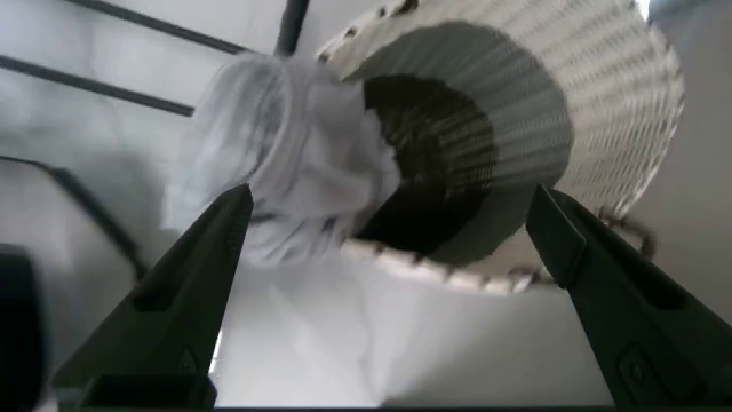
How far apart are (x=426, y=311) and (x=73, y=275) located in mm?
666

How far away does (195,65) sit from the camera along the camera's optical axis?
69.3 centimetres

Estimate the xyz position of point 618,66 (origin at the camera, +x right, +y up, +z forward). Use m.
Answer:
(0.345, 0.188, 0.495)

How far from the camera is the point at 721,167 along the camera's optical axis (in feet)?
2.593

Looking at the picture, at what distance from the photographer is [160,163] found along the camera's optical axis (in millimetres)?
659

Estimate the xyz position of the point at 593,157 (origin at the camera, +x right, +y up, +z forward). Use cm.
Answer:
(33.1, 6.9, 52.9)

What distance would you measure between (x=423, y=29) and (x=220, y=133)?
0.339m

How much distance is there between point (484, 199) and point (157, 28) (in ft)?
2.243

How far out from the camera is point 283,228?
27.6cm

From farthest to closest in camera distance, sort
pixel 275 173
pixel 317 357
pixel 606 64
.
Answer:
pixel 317 357
pixel 606 64
pixel 275 173

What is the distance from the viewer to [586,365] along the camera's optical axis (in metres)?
0.947

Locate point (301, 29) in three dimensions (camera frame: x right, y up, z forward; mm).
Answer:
(-129, 364, 759)

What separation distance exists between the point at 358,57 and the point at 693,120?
0.900 metres

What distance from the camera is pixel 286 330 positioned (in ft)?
2.341

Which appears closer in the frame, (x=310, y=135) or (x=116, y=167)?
(x=310, y=135)

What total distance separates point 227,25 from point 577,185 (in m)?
0.685

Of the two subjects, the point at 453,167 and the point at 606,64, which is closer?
the point at 606,64

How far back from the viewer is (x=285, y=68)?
0.214m

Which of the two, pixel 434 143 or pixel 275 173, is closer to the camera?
pixel 275 173

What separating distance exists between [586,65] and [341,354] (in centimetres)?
65.7

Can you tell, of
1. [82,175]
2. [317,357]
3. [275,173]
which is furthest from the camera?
[317,357]

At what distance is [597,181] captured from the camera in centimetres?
47.9

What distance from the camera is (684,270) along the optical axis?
817 millimetres
